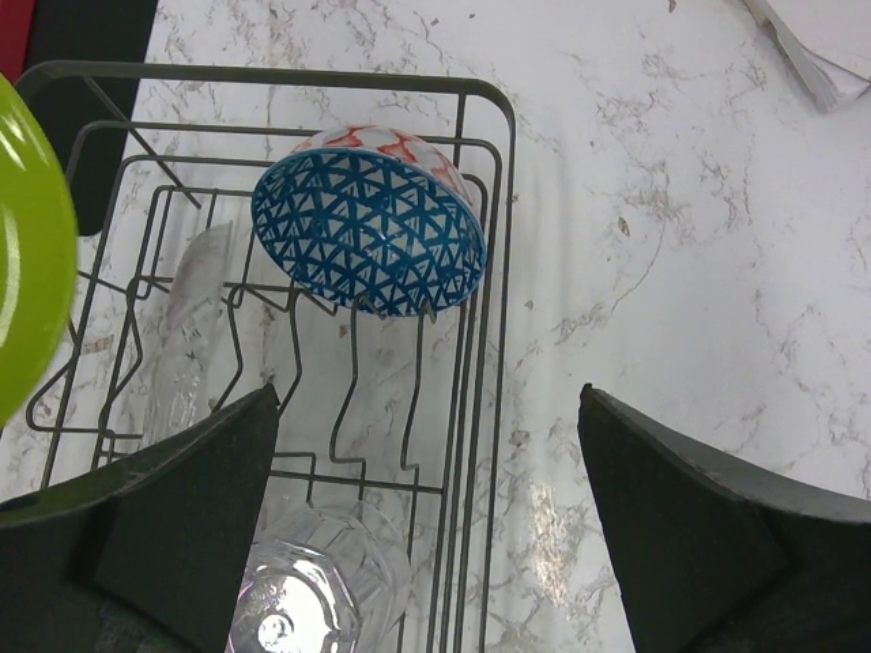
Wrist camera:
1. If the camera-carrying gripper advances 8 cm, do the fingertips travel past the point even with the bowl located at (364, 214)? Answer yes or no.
No.
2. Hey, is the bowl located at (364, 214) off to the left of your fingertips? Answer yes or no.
Yes.
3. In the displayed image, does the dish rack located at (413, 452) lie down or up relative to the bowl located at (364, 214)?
Down.
